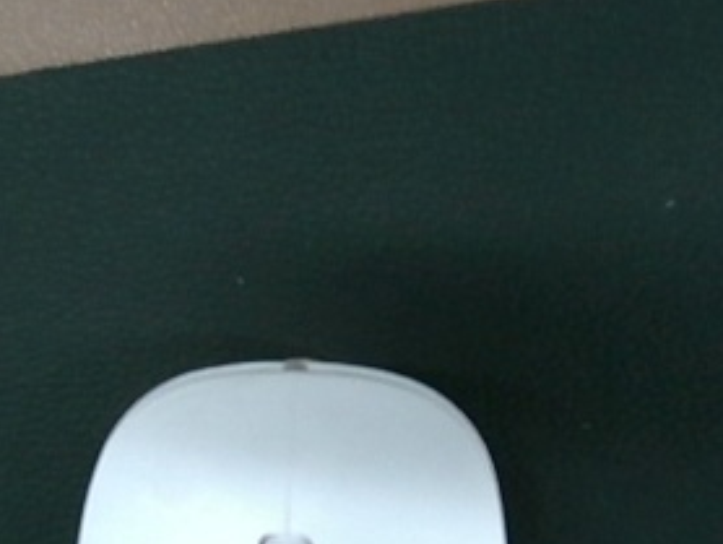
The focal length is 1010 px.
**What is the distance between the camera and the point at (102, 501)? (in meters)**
0.122

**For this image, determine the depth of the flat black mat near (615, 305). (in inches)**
6.1

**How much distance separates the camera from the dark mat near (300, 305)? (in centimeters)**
15.6

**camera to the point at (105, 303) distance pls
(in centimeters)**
15.8

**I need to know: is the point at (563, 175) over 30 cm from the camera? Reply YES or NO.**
NO

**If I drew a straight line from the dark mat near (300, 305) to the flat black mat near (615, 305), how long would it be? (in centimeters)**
4.8

